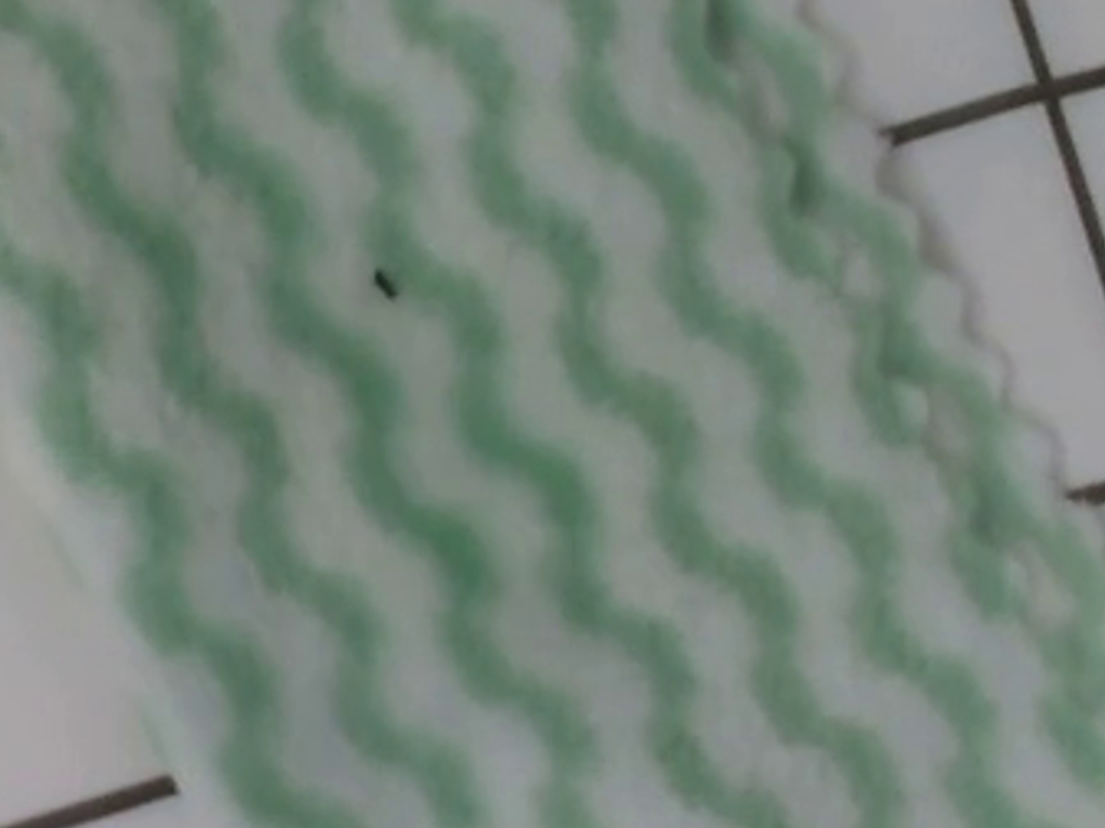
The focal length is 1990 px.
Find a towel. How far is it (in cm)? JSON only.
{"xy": [369, 159], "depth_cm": 23.0}
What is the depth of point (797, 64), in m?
0.240
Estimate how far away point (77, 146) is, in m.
0.225
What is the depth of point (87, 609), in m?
0.223
